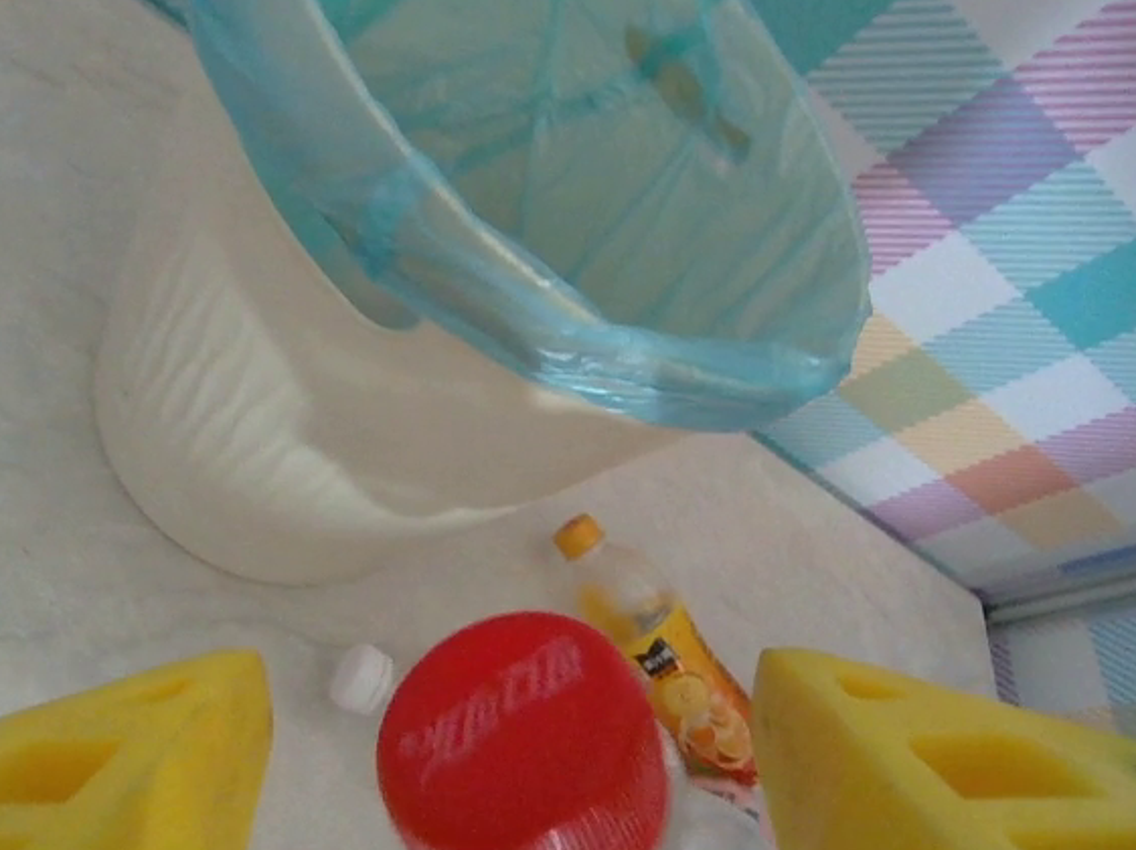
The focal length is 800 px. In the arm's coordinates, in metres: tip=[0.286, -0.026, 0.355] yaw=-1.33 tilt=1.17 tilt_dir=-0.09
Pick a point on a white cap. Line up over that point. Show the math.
White cap: at (361, 685)
Going straight down, the gripper lands at: (511, 689)
Gap right in the picture ≈ 0.127 m, ignoring height (the point only appears left of the landing spot because of the viewpoint)
Gap up in the picture ≈ 0.078 m
Picture right, in the arm's axes = (cos(yaw), sin(yaw)) = (cos(-1.33), sin(-1.33)) = (0.238, -0.971)
Picture up, in the arm's axes = (-sin(yaw), cos(yaw)) = (0.971, 0.238)
Move = gap right × picture right + gap up × picture up = 0.127 × (0.238, -0.971) + 0.078 × (0.971, 0.238) = (0.106, -0.105) m
New position = tip + move = (0.286, -0.026) + (0.106, -0.105) = (0.392, -0.131) m
Length of the move = √(0.106² + (-0.105)²) = 0.149 m
Already lined up (within 0.02 m)? 0.149 ≥ 0.02, so no
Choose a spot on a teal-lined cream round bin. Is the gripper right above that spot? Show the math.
Teal-lined cream round bin: at (634, 209)
Going straight down, the gripper lands at: (511, 689)
Gap right in the picture ≈ 0.165 m
Gap up in the picture ≈ 0.283 m
Picture right, in the arm's axes = (cos(yaw), sin(yaw)) = (cos(-1.33), sin(-1.33)) = (0.238, -0.971)
Picture up, in the arm's axes = (-sin(yaw), cos(yaw)) = (0.971, 0.238)
Move = gap right × picture right + gap up × picture up = 0.165 × (0.238, -0.971) + 0.283 × (0.971, 0.238) = (0.314, -0.093) m
New position = tip + move = (0.286, -0.026) + (0.314, -0.093) = (0.600, -0.119) m
Length of the move = √(0.314² + (-0.093)²) = 0.327 m
Lined up (within 0.02 m)? 0.327 ≥ 0.02, so no
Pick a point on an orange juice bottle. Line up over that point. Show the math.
Orange juice bottle: at (626, 598)
Going straight down, the gripper lands at: (511, 689)
Gap right in the picture ≈ 0.308 m
Gap up in the picture ≈ 0.158 m
Picture right, in the arm's axes = (cos(yaw), sin(yaw)) = (cos(-1.33), sin(-1.33)) = (0.238, -0.971)
Picture up, in the arm's axes = (-sin(yaw), cos(yaw)) = (0.971, 0.238)
Move = gap right × picture right + gap up × picture up = 0.308 × (0.238, -0.971) + 0.158 × (0.971, 0.238) = (0.227, -0.261) m
New position = tip + move = (0.286, -0.026) + (0.227, -0.261) = (0.513, -0.287) m
Length of the move = √(0.227² + (-0.261)²) = 0.346 m
Already lined up (within 0.02 m)? 0.346 ≥ 0.02, so no
